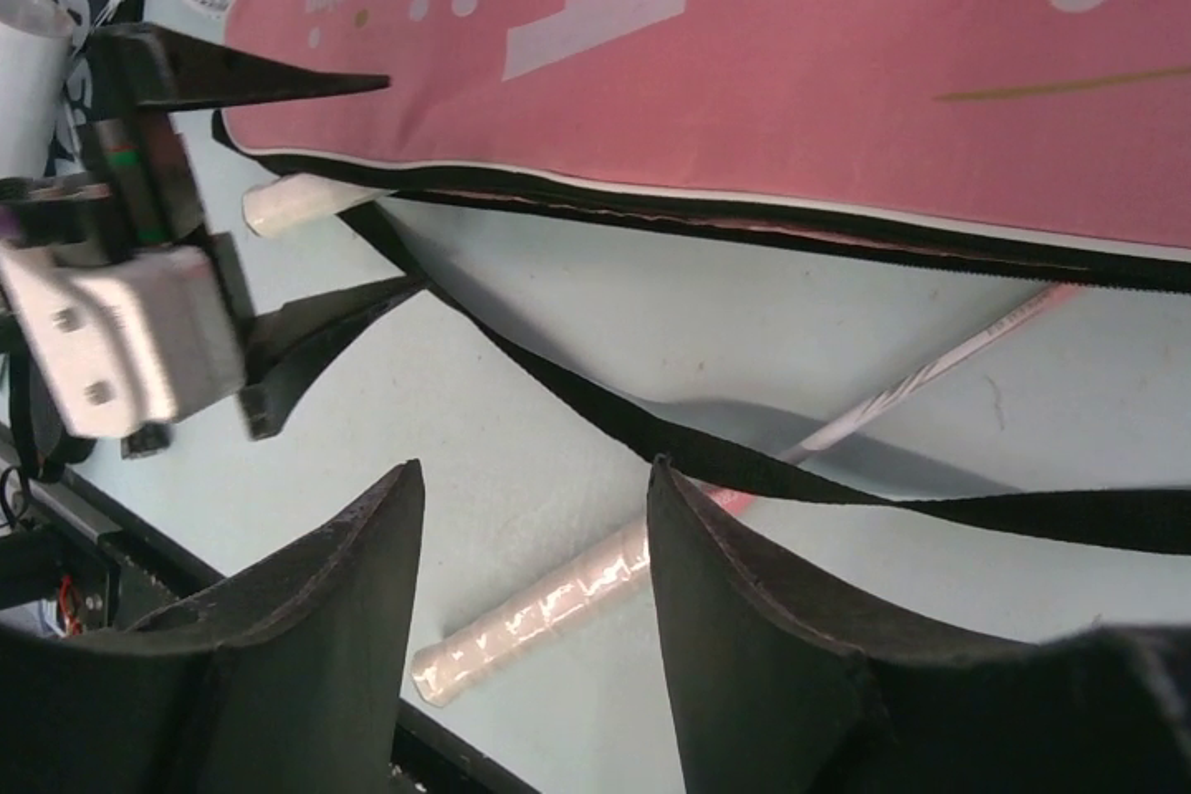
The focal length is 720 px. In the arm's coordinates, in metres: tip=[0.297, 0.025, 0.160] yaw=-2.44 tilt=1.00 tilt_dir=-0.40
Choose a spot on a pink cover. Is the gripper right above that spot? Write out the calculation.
Pink cover: pixel (1029, 114)
Spot straight below the gripper: (763, 426)
Error right in the image ≈ 0.083 m
Error up in the image ≈ 0.094 m
Image right, in the arm's axes = (cos(yaw), sin(yaw)) = (cos(-2.44), sin(-2.44)) = (-0.764, -0.645)
Image up, in the arm's axes = (-sin(yaw), cos(yaw)) = (0.645, -0.764)
Move = error right · image right + error up · image up = 0.083 · (-0.764, -0.645) + 0.094 · (0.645, -0.764) = (-0.003, -0.125) m
New position = tip + move = (0.297, 0.025) + (-0.003, -0.125) = (0.294, -0.100) m
Distance to move = √((-0.003)² + (-0.125)²) = 0.125 m
Lined up (within 0.02 m)? 0.125 ≥ 0.02, so no
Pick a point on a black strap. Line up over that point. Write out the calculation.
Black strap: pixel (1167, 521)
Spot straight below the gripper: (763, 426)
Error right in the image ≈ 0.119 m
Error up in the image ≈ -0.022 m
Image right, in the arm's axes = (cos(yaw), sin(yaw)) = (cos(-2.44), sin(-2.44)) = (-0.764, -0.645)
Image up, in the arm's axes = (-sin(yaw), cos(yaw)) = (0.645, -0.764)
Move = error right · image right + error up · image up = 0.119 · (-0.764, -0.645) + (-0.022) · (0.645, -0.764) = (-0.105, -0.060) m
New position = tip + move = (0.297, 0.025) + (-0.105, -0.060) = (0.192, -0.035) m
Distance to move = √((-0.105)² + (-0.060)²) = 0.121 m
Already lined up (within 0.02 m)? 0.121 ≥ 0.02, so no
